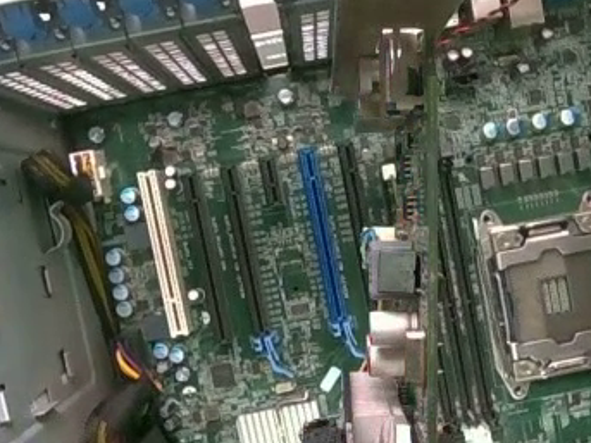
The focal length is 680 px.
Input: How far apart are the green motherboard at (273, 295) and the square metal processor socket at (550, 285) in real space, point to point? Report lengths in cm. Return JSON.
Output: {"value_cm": 14.7}
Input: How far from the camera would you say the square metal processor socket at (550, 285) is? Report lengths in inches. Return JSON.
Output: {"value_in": 13.8}
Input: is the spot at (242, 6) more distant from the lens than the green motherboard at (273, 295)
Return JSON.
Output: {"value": false}
